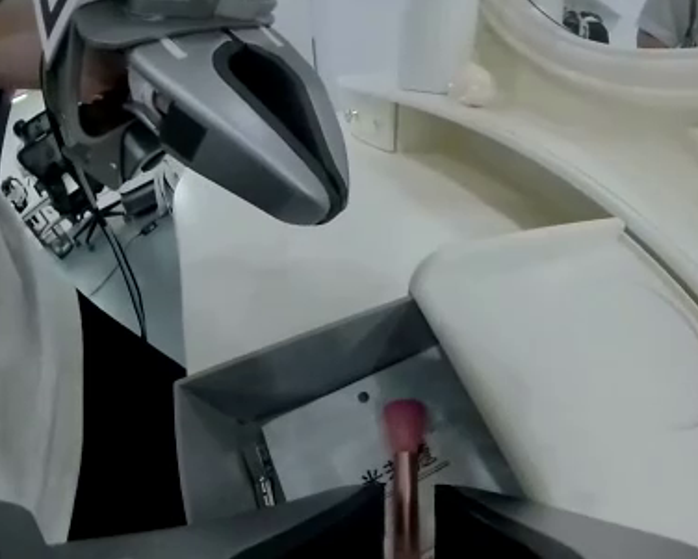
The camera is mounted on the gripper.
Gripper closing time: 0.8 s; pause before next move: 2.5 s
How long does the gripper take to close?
The gripper takes 0.8 s to close.

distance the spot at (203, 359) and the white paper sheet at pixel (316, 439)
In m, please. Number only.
0.114

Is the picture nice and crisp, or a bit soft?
A bit soft and blurry

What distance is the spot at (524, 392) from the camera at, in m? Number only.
0.073

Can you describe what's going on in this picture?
A gripper is holding a makeup brush over an open grey drawer at a cream-coloured dressing table with a mirror. Another grey gripper-like device reaches in from the upper left. Behind it, part of a room with a dark chair and cables on the floor can be seen.

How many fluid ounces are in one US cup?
8 US fluid ounces

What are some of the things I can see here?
A makeup brush, an open drawer, a dressing table, a mirror, gripper devices, a chair and cables

